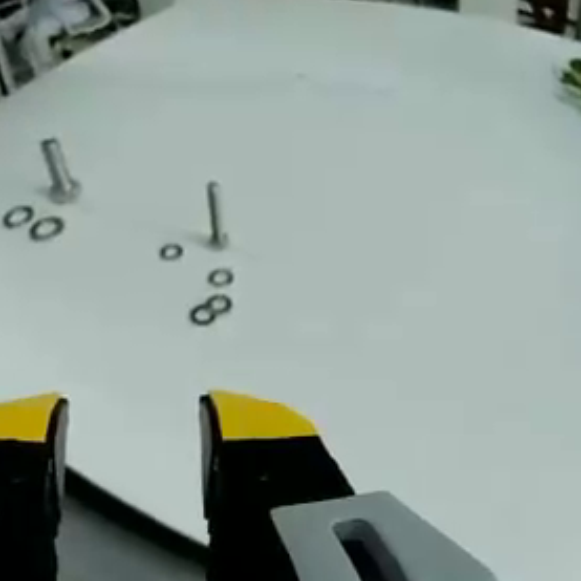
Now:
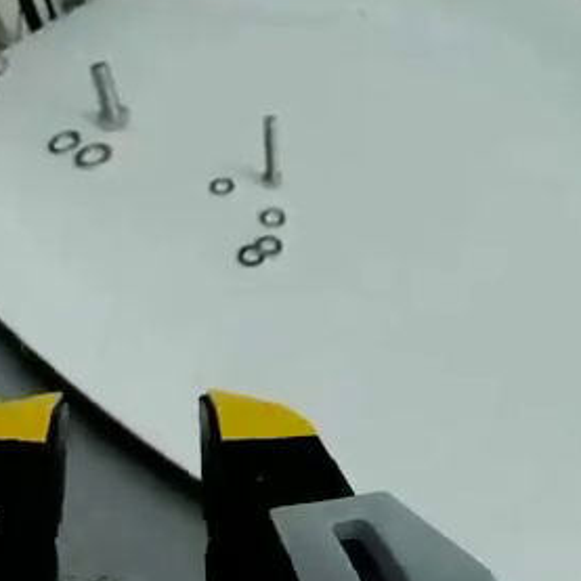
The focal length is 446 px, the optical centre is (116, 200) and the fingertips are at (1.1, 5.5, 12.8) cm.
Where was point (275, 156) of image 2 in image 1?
[220, 219]
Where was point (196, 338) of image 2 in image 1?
[153, 399]
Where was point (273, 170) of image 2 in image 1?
[219, 233]
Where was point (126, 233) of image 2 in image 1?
[81, 302]
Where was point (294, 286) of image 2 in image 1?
[247, 341]
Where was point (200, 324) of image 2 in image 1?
[157, 383]
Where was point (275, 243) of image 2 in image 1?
[225, 302]
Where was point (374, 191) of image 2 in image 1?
[319, 244]
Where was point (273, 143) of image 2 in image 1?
[218, 207]
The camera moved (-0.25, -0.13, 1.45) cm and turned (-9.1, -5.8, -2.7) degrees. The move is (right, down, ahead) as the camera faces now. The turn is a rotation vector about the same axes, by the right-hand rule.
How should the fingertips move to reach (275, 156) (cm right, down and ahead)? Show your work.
Match in image 1: (220, 219)
Lens distortion: small
Without the rotation = (220, 219) rotated by (9.1, 5.8, 2.7) degrees = (270, 154)
Disparity in x = 270 - 275 = -5 px, too small to triangulate
Depth ~ 32.3 cm
Right of the camera ~ 12.1 cm
Down from the camera ~ -3.3 cm
Offset = (right, down, depth) - fingertips = (12.1, -3.3, 32.3) - (1.1, 5.5, 12.8) = (11.0, -8.8, 19.5) cm
Would closing now pinch that exact spot? no
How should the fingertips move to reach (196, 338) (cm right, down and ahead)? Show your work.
Match in image 1: (153, 399)
Lens distortion: too large to triangulate
Depth ~ 26.4 cm
Right of the camera ~ 4.9 cm
Down from the camera ~ 8.6 cm
Offset = (right, down, depth) - fingertips = (4.9, 8.6, 26.4) - (1.1, 5.5, 12.8) = (3.8, 3.1, 13.6) cm
Would closing now pinch that exact spot? no
